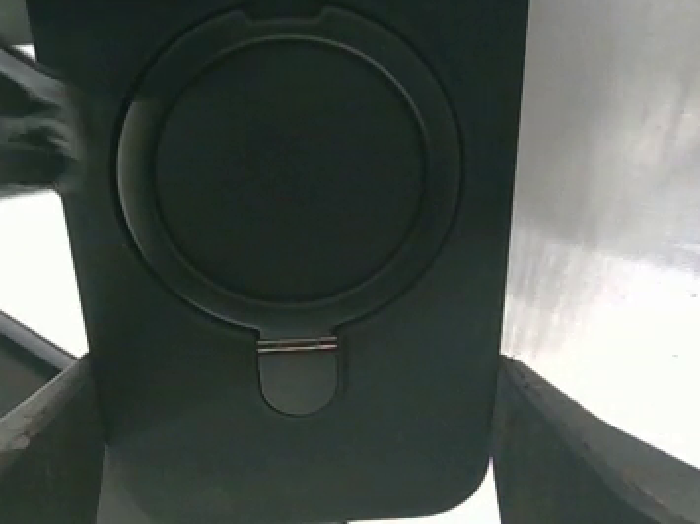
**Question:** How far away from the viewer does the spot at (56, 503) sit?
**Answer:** It's 10.8 cm away.

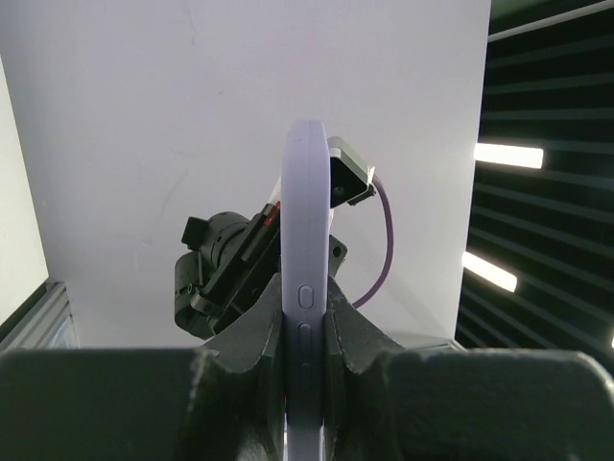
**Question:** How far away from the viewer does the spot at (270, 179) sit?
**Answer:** It's 78.8 cm away.

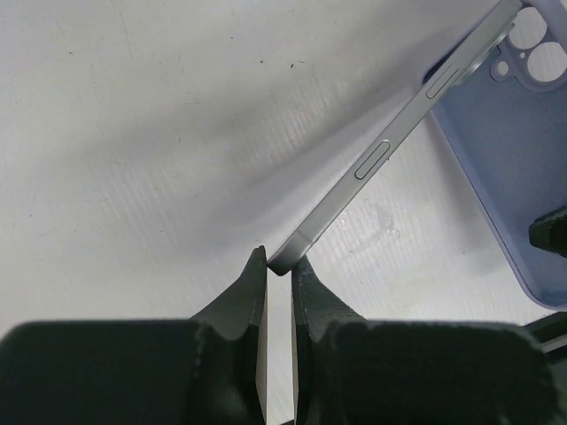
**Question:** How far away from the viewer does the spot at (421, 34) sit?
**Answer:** It's 20.0 cm away.

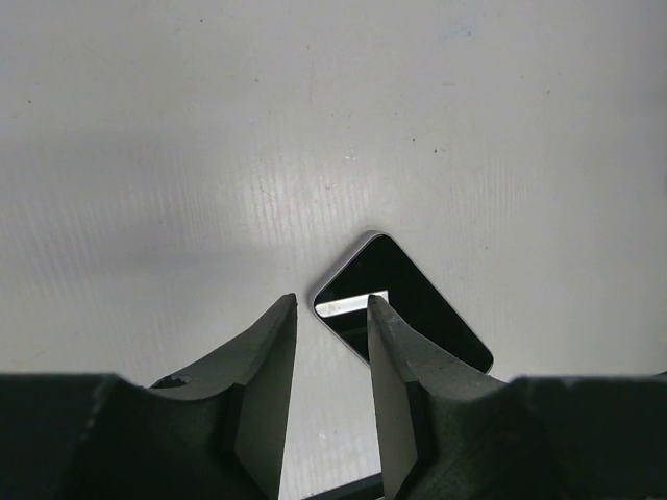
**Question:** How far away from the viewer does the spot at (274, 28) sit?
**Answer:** It's 23.1 cm away.

